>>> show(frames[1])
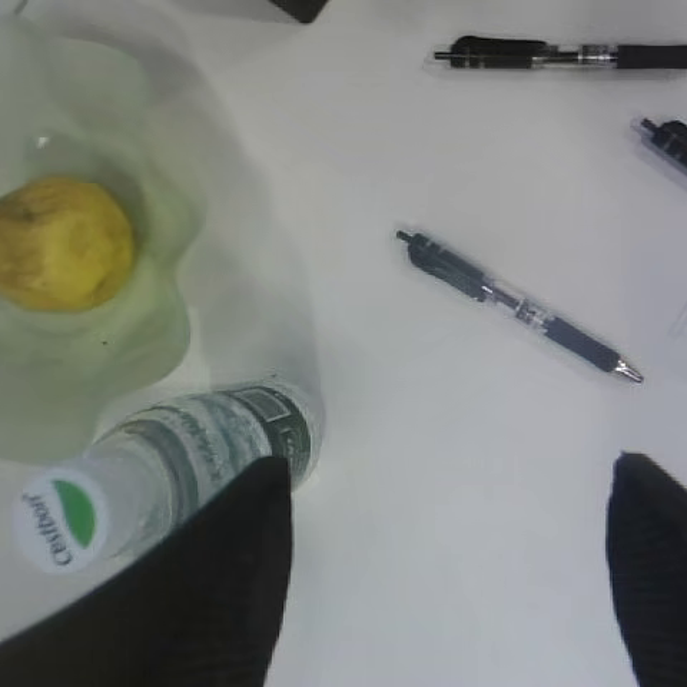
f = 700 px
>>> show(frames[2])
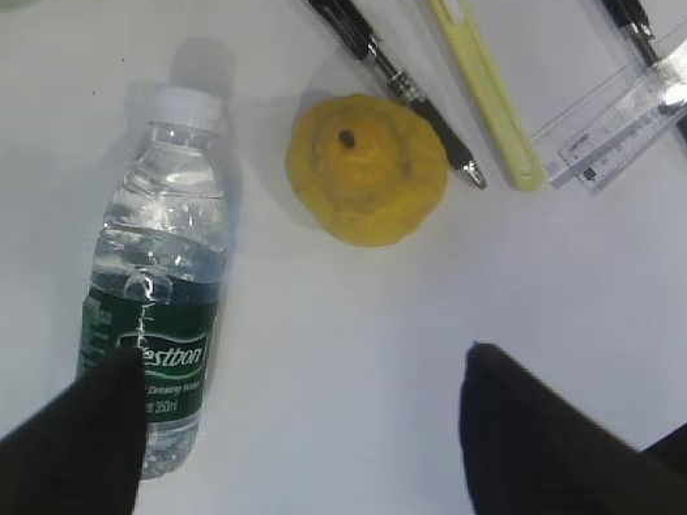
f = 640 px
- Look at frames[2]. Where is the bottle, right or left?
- Left
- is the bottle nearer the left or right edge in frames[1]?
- Left
